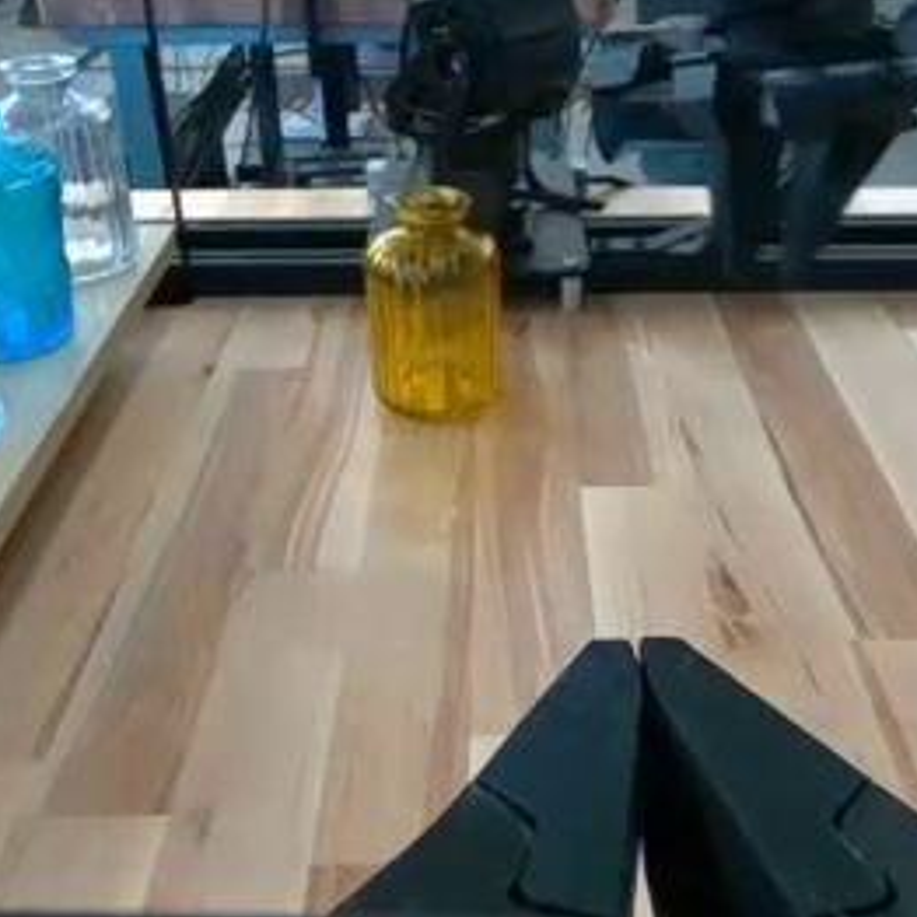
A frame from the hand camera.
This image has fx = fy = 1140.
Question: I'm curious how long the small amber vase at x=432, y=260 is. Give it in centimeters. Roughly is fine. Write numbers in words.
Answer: ten centimetres

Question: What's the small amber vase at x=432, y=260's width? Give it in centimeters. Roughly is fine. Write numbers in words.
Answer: six centimetres

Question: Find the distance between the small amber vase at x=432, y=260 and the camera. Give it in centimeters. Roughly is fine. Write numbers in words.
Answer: fifty centimetres

